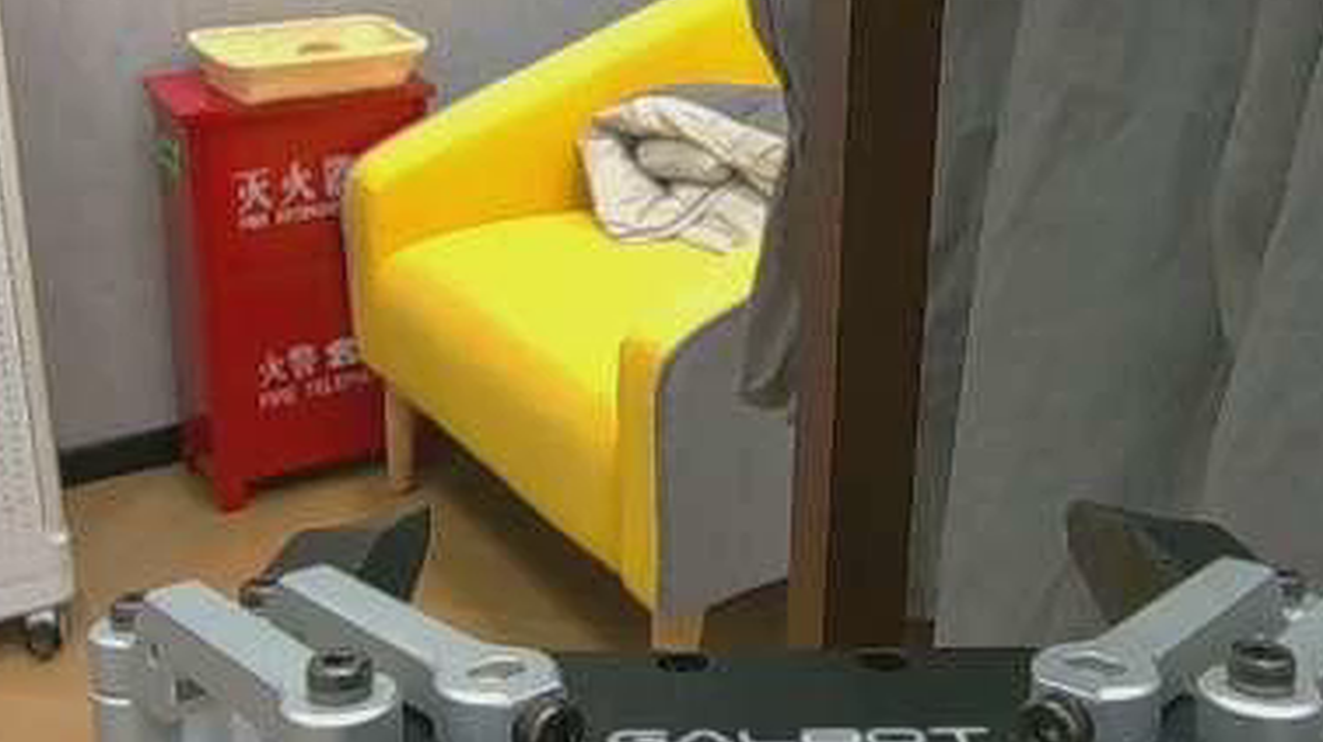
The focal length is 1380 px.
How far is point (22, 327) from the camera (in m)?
1.513
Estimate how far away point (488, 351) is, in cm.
157.2
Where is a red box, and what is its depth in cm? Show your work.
Position in the image: (274, 386)
Edges: (269, 479), (286, 102)
Span in the image = sqrt((286 - 269)**2 + (479 - 102)**2) = 377 px
Real span ~ 53.4 cm
Distance = focal length * real span / span in the image = 1380 * 53.4 / 377 = 195.5 cm
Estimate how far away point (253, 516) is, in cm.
189.7
